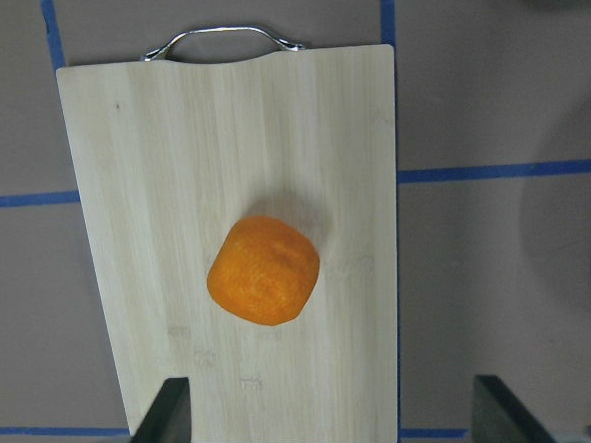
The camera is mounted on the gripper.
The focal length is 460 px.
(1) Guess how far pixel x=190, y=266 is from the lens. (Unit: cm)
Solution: 32.4 cm
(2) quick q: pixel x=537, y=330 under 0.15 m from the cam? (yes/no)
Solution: no
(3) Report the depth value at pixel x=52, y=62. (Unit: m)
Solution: 0.286 m
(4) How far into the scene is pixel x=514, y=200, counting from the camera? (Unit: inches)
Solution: 11.6 in
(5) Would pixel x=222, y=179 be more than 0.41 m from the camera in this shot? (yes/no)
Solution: no
